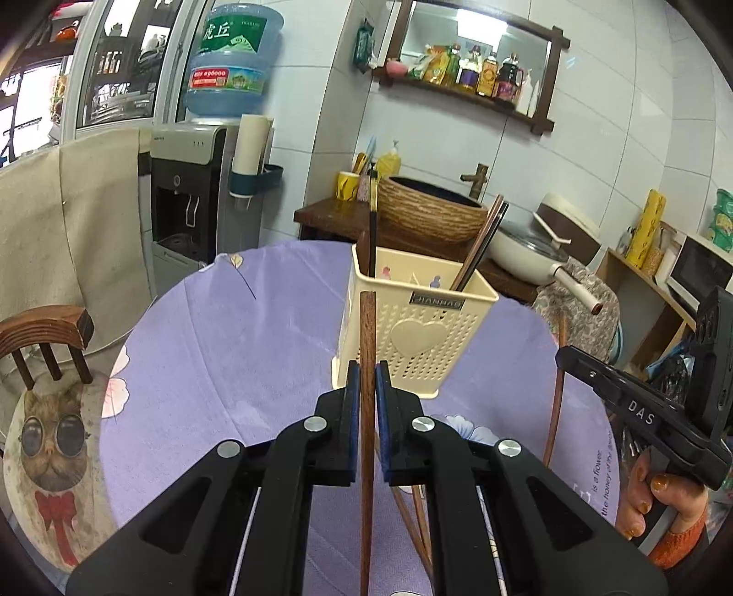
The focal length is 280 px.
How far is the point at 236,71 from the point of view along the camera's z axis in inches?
21.14

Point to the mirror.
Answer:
(476, 34)

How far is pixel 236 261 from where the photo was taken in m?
0.483

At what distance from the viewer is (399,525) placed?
0.189 m

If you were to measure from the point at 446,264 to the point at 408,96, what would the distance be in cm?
105.0

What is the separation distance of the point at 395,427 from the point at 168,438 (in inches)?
10.00

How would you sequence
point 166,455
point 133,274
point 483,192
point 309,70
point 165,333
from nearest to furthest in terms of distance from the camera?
point 166,455 → point 165,333 → point 309,70 → point 133,274 → point 483,192

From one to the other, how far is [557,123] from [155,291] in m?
1.799

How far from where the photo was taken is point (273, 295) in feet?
1.412

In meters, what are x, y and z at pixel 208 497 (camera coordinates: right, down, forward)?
(-0.038, 0.048, 0.047)

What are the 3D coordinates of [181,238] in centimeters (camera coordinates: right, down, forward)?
(-63.9, -20.0, 80.8)

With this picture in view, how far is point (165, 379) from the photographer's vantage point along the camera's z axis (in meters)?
0.251

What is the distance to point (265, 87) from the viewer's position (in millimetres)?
721

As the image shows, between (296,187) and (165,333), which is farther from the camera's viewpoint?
(296,187)

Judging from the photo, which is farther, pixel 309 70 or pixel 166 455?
pixel 309 70

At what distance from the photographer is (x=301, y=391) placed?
0.299 m

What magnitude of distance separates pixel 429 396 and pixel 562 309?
65.7cm

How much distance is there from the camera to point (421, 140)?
104.4 cm
